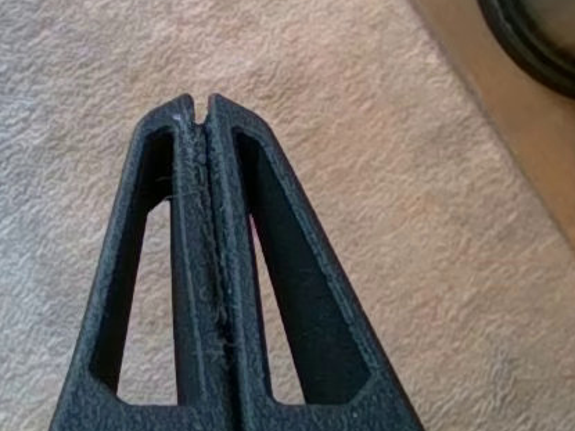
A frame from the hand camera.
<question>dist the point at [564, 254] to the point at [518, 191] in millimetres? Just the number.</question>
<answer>60</answer>
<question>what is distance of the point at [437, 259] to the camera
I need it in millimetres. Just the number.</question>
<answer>742</answer>
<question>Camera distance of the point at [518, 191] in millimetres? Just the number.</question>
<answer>767</answer>
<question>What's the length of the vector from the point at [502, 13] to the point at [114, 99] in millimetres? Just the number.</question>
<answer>324</answer>
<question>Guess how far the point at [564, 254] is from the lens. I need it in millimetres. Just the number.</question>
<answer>766</answer>
